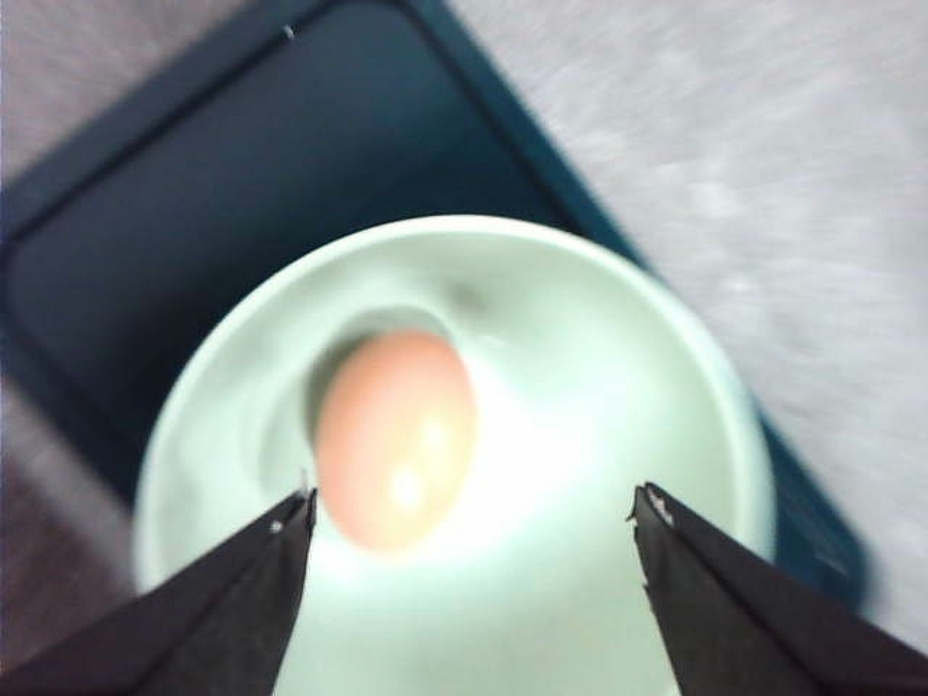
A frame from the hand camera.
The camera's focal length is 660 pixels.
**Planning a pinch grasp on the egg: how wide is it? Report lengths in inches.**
1.7 inches

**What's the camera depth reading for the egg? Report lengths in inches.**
6.6 inches

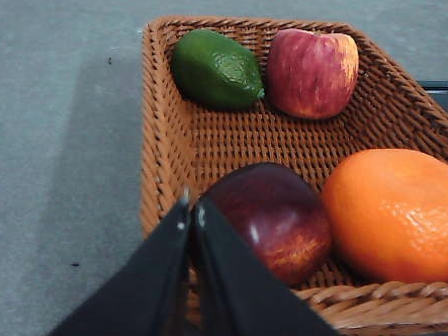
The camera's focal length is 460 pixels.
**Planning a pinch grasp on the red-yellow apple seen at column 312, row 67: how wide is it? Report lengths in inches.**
2.7 inches

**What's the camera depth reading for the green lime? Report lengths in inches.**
13.9 inches

